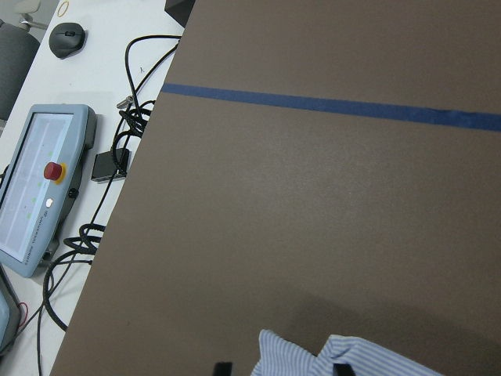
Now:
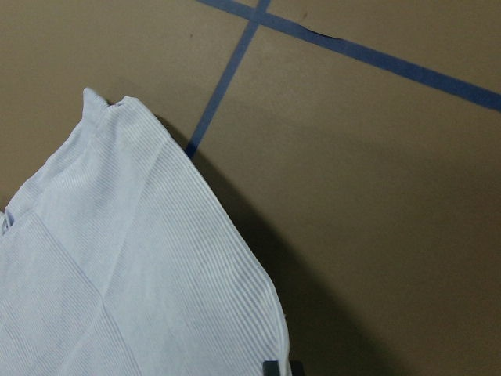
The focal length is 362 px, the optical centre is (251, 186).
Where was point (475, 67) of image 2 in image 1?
out of view
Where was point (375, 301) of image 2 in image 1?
out of view
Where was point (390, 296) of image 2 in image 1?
out of view
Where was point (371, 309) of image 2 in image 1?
out of view
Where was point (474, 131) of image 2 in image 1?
out of view
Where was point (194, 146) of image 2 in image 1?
out of view
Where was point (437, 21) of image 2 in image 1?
out of view
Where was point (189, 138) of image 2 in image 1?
out of view
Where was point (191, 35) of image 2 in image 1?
out of view
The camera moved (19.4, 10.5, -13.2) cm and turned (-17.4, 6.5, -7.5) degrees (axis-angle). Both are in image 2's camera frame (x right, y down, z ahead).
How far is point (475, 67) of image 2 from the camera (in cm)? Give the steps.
Match in image 1: out of view, so can't triangulate
Estimated depth ~ 21.6 cm
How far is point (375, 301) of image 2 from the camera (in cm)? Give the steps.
Match in image 1: out of view, so can't triangulate
Estimated depth ~ 22.9 cm
